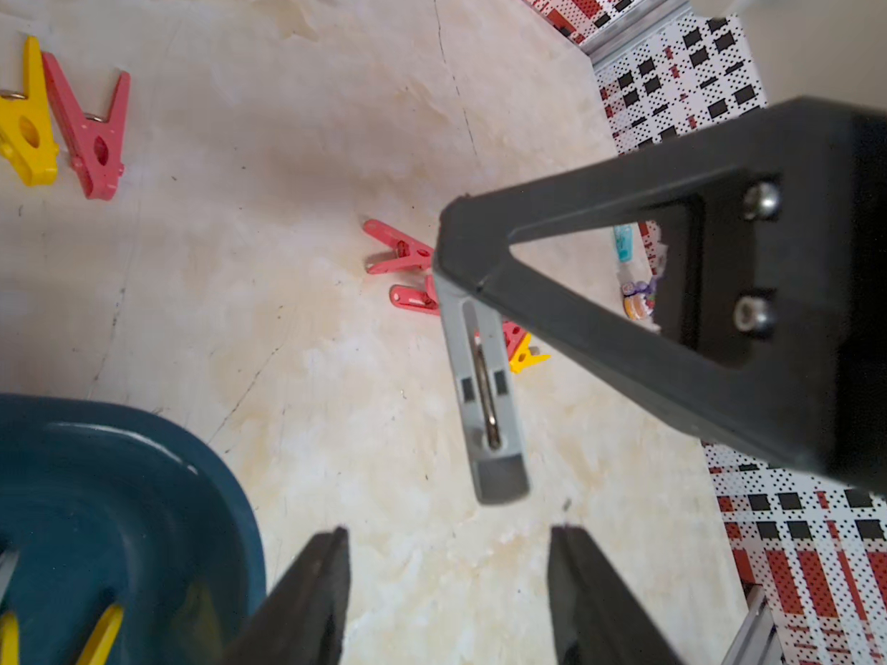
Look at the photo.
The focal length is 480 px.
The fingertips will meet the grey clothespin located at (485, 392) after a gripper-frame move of 0.008 m to the right, 0.023 m up and 0.018 m forward.
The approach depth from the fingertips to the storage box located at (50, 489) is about 0.045 m.
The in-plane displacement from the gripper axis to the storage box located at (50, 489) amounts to 0.125 m to the left and 0.035 m down.
